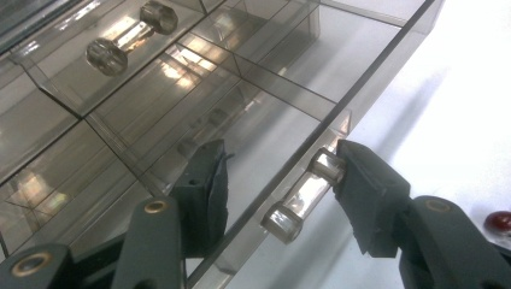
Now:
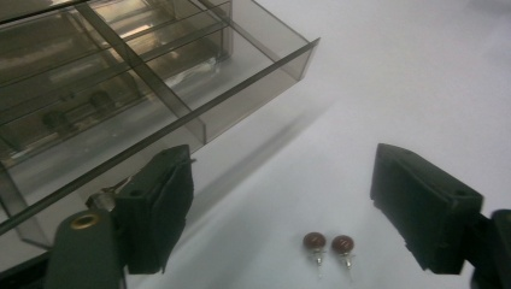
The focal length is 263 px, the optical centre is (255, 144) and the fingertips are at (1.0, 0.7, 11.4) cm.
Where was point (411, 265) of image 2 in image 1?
out of view
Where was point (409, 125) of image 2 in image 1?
out of view
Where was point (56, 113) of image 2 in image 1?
[186, 141]
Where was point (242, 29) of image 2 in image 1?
[338, 3]
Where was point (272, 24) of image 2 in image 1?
out of view
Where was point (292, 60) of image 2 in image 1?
[421, 17]
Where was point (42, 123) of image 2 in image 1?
[179, 153]
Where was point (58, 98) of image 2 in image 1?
[188, 126]
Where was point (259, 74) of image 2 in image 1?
[391, 43]
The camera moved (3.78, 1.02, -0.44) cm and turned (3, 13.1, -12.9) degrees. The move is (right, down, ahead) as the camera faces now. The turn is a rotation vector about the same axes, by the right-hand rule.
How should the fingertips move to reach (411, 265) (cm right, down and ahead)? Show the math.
Same point in image 1: out of view, so can't triangulate
Depth by eye: about 13.8 cm
Right of the camera = (x - centre x) * depth / focal length = (411 - 255) * 13.8 / 263 = 8.2 cm
Down from the camera = (y - centre y) * depth / focal length = (265 - 144) * 13.8 / 263 = 6.3 cm
From the fingertips = (right, down, depth) - fingertips = (8.2, 6.3, 13.8) - (1.0, 0.7, 11.4) = (7.2, 5.6, 2.4) cm
Would the fingertips close on that exact spot? no
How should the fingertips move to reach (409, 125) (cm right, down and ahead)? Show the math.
Same point in image 1: out of view, so can't triangulate
Depth by eye: about 19.4 cm
Right of the camera = (x - centre x) * depth / focal length = (409 - 255) * 19.4 / 263 = 11.4 cm
Down from the camera = (y - centre y) * depth / focal length = (125 - 144) * 19.4 / 263 = -1.4 cm
From the fingertips = (right, down, depth) - fingertips = (11.4, -1.4, 19.4) - (1.0, 0.7, 11.4) = (10.4, -2.1, 8.0) cm
Would the fingertips close on that exact spot? no
